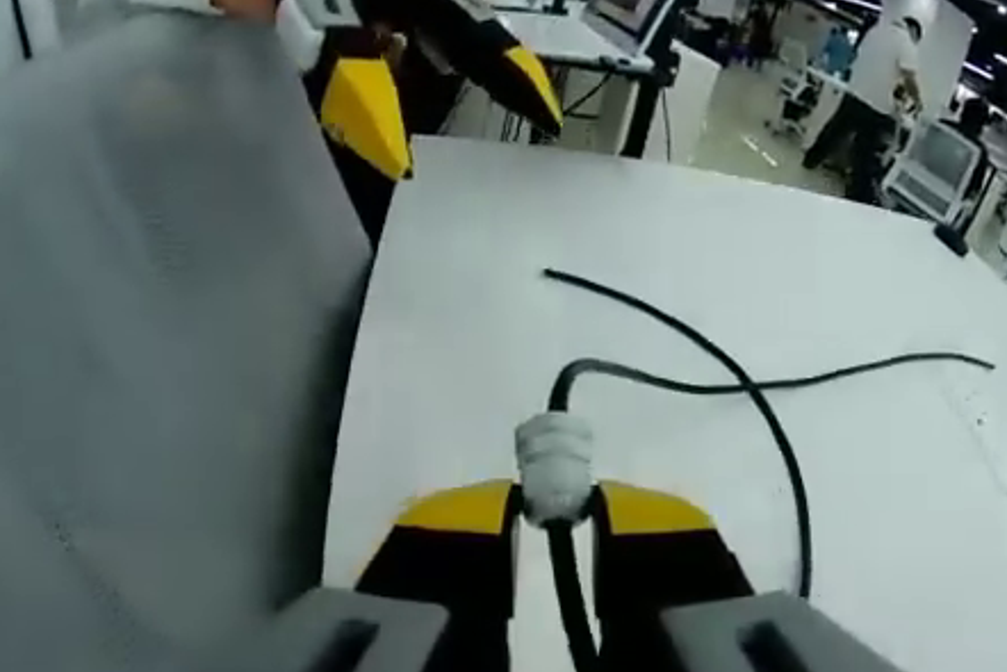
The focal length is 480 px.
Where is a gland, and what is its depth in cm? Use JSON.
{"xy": [557, 465], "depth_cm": 11.8}
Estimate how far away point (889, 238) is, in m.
0.707
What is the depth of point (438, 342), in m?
0.330
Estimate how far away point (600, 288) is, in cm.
42.0
